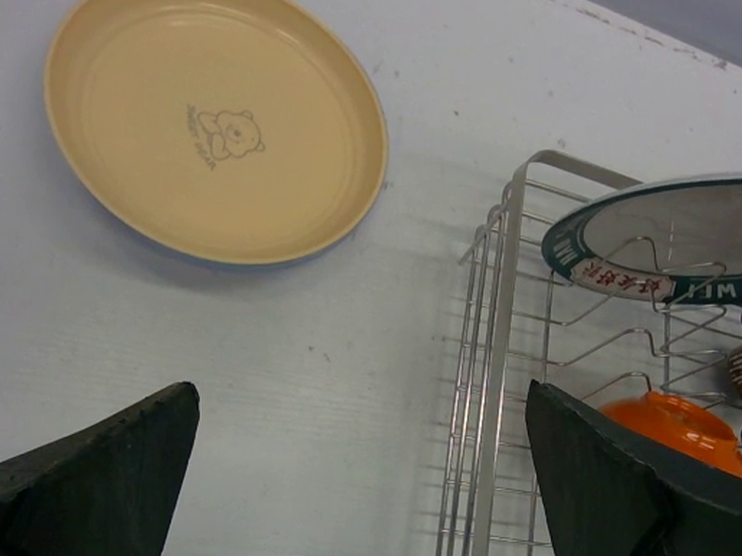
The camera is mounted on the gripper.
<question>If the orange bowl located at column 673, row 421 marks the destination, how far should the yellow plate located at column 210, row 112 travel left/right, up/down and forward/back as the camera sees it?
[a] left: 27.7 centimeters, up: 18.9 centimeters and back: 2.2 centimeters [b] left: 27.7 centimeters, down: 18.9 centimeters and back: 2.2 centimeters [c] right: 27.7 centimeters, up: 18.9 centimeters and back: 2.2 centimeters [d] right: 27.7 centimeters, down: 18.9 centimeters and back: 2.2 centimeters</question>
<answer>[d] right: 27.7 centimeters, down: 18.9 centimeters and back: 2.2 centimeters</answer>
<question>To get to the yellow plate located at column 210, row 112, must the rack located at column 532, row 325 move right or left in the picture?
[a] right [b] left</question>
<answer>[b] left</answer>
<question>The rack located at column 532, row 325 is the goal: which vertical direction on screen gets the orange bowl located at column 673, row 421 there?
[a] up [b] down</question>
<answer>[a] up</answer>
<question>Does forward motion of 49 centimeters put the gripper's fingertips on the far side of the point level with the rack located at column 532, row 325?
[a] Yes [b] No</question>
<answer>[a] Yes</answer>
